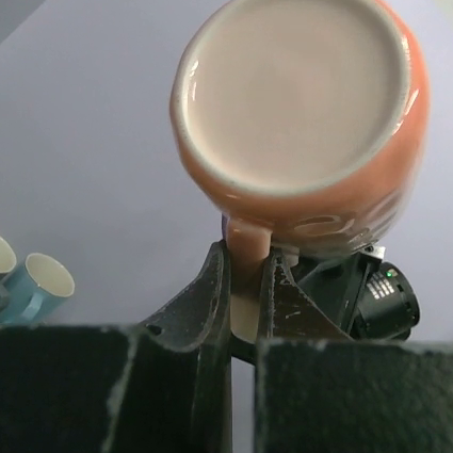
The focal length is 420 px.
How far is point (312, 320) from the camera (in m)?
0.083
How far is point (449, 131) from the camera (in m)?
0.735
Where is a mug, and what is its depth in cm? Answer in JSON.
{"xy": [39, 286], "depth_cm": 56.5}
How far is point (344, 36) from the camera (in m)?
0.112
